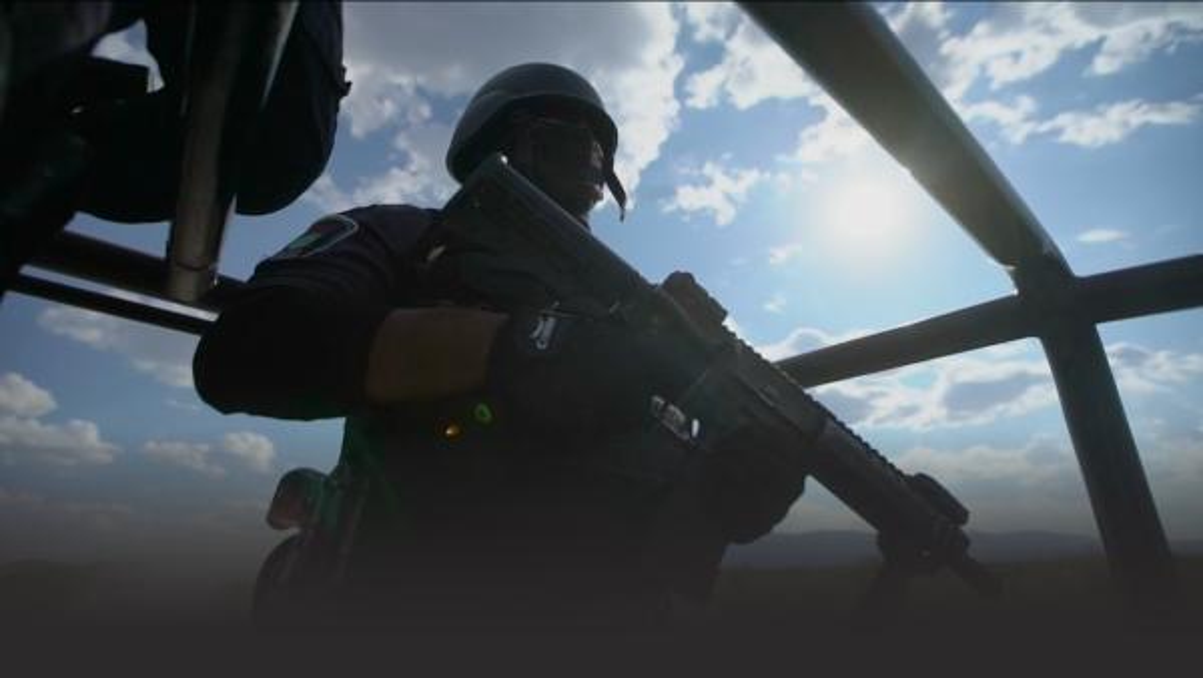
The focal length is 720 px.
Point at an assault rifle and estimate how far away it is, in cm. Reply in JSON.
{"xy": [712, 368], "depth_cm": 85.3}
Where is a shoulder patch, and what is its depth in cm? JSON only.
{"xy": [319, 237], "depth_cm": 85.8}
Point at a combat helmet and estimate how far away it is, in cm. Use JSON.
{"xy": [528, 97], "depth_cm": 120.6}
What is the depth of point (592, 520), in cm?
84.7
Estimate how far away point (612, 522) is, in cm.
86.0
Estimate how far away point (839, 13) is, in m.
0.450
